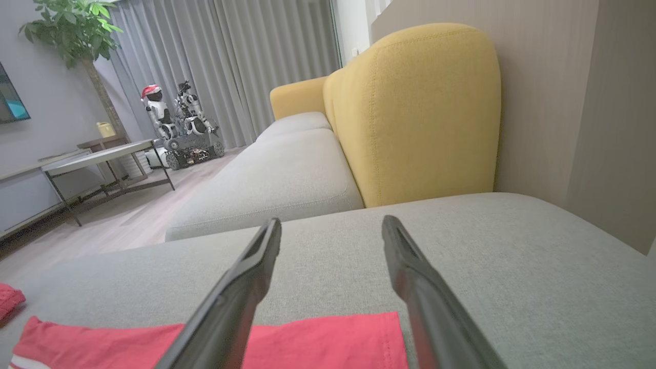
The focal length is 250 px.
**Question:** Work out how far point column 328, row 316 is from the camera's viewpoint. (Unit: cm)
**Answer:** ~24.0cm

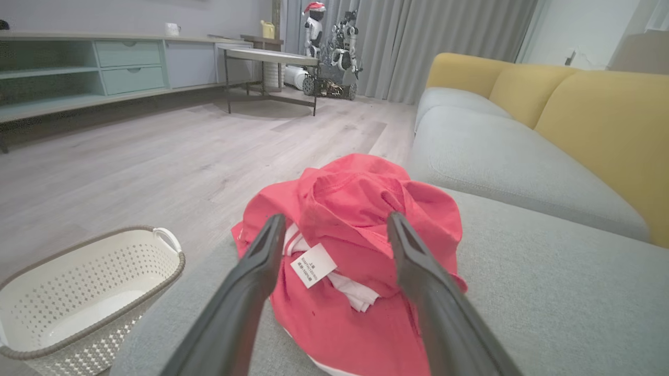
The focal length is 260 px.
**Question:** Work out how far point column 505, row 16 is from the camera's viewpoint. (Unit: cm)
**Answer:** ~280.9cm

